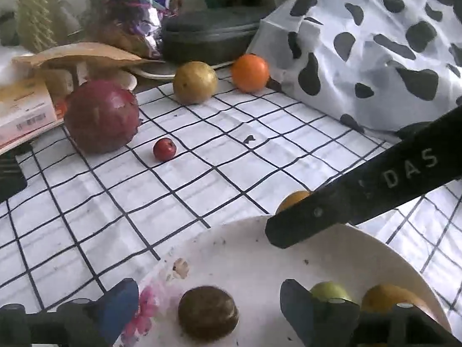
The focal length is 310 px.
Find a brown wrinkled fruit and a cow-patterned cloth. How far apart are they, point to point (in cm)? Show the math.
Brown wrinkled fruit: pixel (208, 313), depth ≈ 16.6 cm
Cow-patterned cloth: pixel (381, 38), depth ≈ 36.8 cm
Offset across the image ≈ 41.2 cm
Depth offset = 36.8 − 16.6 = 20.2 cm
Distance = √(offset across the image² + depth offset²) = √(41.2² + 20.2²) = 45.9 cm
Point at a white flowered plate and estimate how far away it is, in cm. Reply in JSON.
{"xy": [254, 261], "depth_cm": 20.4}
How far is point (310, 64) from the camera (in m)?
0.360
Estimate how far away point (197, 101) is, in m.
0.361
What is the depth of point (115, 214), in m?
0.251
